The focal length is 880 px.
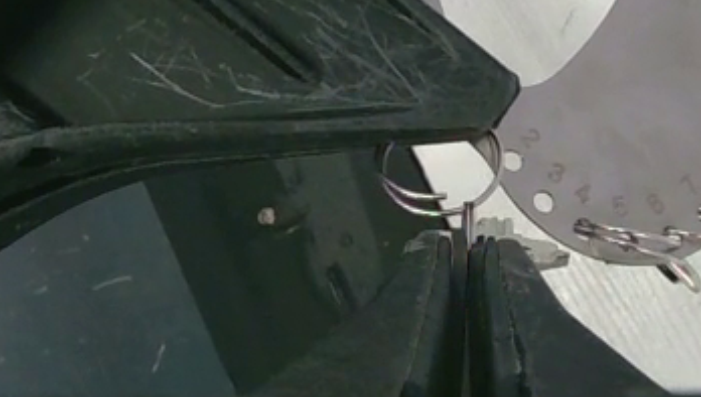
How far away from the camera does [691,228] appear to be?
6.44 inches

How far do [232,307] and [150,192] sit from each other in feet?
0.24

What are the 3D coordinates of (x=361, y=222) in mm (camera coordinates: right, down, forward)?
(6, 10, 397)

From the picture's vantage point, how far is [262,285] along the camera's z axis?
16.56 inches

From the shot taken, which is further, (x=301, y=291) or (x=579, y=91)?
(x=301, y=291)

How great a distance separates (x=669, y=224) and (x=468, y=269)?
0.05 m

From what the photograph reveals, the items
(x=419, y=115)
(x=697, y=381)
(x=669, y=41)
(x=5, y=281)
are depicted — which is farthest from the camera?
(x=5, y=281)

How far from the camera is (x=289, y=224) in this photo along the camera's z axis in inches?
16.27

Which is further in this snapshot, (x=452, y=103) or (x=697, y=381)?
(x=697, y=381)

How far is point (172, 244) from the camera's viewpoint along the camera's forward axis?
445 millimetres

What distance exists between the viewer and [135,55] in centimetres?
15.7

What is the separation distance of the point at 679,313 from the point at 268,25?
240 mm

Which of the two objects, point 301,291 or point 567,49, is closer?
point 567,49

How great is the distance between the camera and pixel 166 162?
17.3cm

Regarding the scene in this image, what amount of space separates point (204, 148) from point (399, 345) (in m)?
0.07

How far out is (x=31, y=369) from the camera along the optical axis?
0.49 meters

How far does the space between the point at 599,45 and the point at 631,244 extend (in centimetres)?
4.2

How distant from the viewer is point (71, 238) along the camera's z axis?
1.566 feet

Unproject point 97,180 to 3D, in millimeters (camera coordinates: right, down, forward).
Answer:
(-48, -4, 178)

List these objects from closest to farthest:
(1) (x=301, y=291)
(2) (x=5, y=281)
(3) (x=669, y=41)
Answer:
(3) (x=669, y=41), (1) (x=301, y=291), (2) (x=5, y=281)

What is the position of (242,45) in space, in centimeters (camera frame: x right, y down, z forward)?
(-1.8, -2.7, 15.7)

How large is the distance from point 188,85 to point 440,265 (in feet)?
0.19

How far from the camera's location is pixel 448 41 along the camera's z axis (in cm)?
15.6
